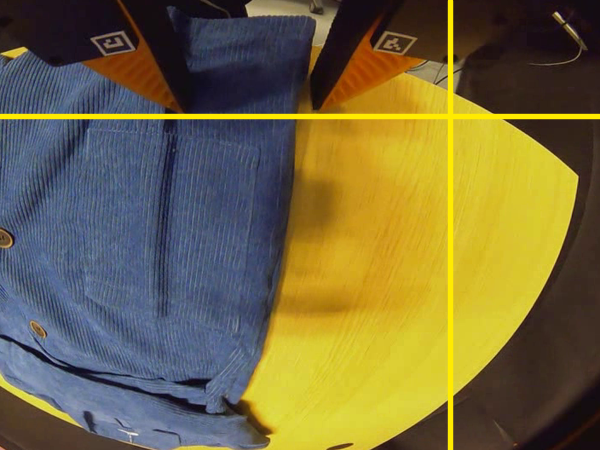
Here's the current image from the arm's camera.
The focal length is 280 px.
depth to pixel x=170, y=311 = 17.1 centimeters.
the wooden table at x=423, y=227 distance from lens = 18.9 centimeters.
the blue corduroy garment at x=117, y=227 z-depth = 14.3 centimeters.
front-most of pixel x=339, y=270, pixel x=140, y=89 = Pixel x=140, y=89.
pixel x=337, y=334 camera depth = 21.2 centimeters.
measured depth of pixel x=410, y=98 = 15.5 centimeters.
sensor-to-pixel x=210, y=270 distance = 16.5 centimeters.
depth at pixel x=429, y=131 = 16.4 centimeters.
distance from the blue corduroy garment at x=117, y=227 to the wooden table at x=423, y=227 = 21.0 centimeters.
